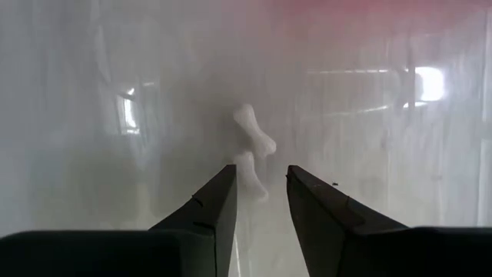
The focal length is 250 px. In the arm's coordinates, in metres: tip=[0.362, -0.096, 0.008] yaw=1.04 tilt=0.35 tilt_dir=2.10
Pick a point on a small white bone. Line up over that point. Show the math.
Small white bone: at (264, 143)
Spot straight below the gripper: (262, 174)
Error right in the image ≈ 0.000 m
Error up in the image ≈ 0.015 m
Image right, in the arm's axes = (cos(yaw), sin(yaw)) = (cos(1.04), sin(1.04)) = (0.506, 0.862)
Image up, in the arm's axes = (-sin(yaw), cos(yaw)) = (-0.862, 0.506)
Move = error right · image right + error up · image up = 0.000 · (0.506, 0.862) + 0.015 · (-0.862, 0.506) = (-0.013, 0.008) m
Goal = tip + move = (0.362, -0.096) + (-0.013, 0.008) = (0.349, -0.088) m
Length of the move = √((-0.013)² + 0.008²) = 0.015 m
Already lined up (within 0.02 m)? 0.015 < 0.02, so yes
